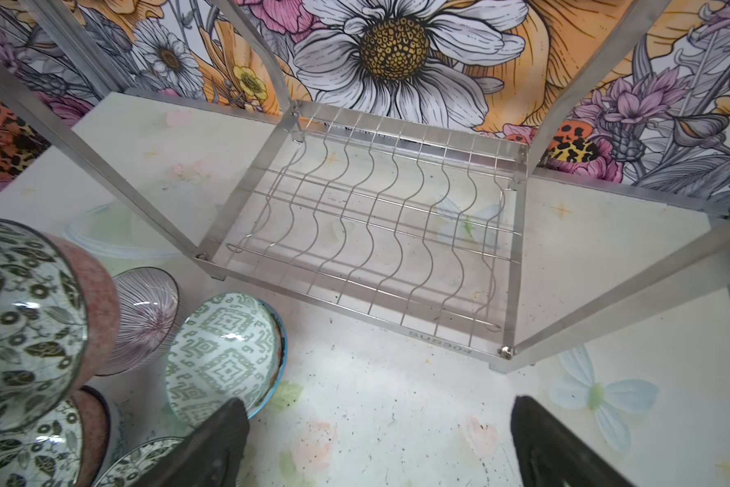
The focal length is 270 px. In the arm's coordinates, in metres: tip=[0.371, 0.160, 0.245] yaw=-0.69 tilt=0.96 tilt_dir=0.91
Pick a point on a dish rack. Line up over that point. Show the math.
Dish rack: pixel (369, 219)
Going straight down, the gripper lands at: (385, 413)
Offset right in the image ≈ -0.020 m
Offset up in the image ≈ 0.243 m
Image right, in the arm's axes = (cos(yaw), sin(yaw)) = (cos(-0.69), sin(-0.69)) = (0.771, -0.637)
Image up, in the arm's axes = (-sin(yaw), cos(yaw)) = (0.637, 0.771)
Move = offset right × image right + offset up × image up = -0.020 × (0.771, -0.637) + 0.243 × (0.637, 0.771) = (0.139, 0.200) m
Goal = tip + move = (0.371, 0.160) + (0.139, 0.200) = (0.510, 0.360) m
Length of the move = √(0.139² + 0.200²) = 0.244 m
Already lined up (within 0.02 m)? 0.244 ≥ 0.02, so no
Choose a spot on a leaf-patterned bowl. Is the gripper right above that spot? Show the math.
Leaf-patterned bowl: pixel (139, 460)
Going straight down, the gripper lands at: (385, 413)
Offset right in the image ≈ -0.208 m
Offset up in the image ≈ -0.032 m
Image right, in the arm's axes = (cos(yaw), sin(yaw)) = (cos(-0.69), sin(-0.69)) = (0.771, -0.637)
Image up, in the arm's axes = (-sin(yaw), cos(yaw)) = (0.637, 0.771)
Move = offset right × image right + offset up × image up = -0.208 × (0.771, -0.637) + (-0.032) × (0.637, 0.771) = (-0.181, 0.108) m
Goal = tip + move = (0.371, 0.160) + (-0.181, 0.108) = (0.190, 0.268) m
Length of the move = √((-0.181)² + 0.108²) = 0.211 m
Lined up (within 0.02 m)? 0.211 ≥ 0.02, so no
